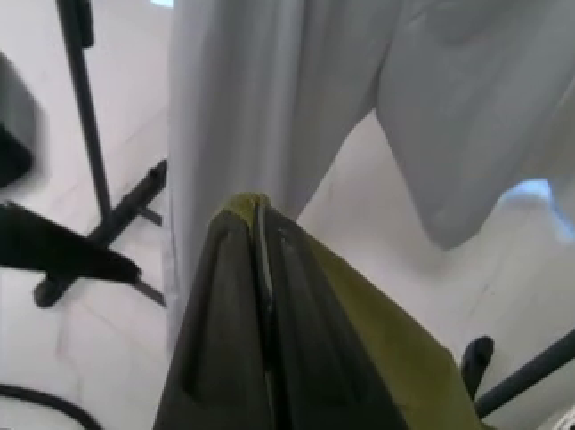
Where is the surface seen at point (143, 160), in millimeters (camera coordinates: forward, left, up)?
(1243, 319, 121)

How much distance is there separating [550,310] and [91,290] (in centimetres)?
87.9

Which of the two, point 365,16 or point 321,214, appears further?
point 321,214

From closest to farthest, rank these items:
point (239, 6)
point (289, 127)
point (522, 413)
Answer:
point (239, 6) → point (289, 127) → point (522, 413)

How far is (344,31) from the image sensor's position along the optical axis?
549 millimetres

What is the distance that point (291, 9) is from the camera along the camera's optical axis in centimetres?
47.9

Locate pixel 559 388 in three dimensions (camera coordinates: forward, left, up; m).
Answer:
(1.073, -0.473, -0.306)

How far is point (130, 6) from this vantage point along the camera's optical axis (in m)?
1.56

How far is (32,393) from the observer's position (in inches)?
35.82

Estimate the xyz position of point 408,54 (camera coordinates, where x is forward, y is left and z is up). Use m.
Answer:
(0.600, -0.116, 0.159)

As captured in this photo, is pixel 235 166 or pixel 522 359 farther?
pixel 522 359

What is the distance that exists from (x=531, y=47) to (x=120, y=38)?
3.713ft

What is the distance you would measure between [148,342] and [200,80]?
64.2 centimetres

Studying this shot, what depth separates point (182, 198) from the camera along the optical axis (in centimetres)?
55.6

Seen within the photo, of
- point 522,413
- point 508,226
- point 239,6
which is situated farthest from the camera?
point 508,226

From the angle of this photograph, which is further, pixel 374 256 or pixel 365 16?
pixel 374 256

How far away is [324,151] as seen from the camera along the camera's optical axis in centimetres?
64.8

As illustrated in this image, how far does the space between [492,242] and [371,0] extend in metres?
0.83

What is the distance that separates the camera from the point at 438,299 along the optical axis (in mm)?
1150

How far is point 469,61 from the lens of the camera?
24.26 inches

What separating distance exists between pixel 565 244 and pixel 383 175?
0.39 metres

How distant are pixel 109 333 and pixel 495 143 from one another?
696 mm

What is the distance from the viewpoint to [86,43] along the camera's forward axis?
782 millimetres
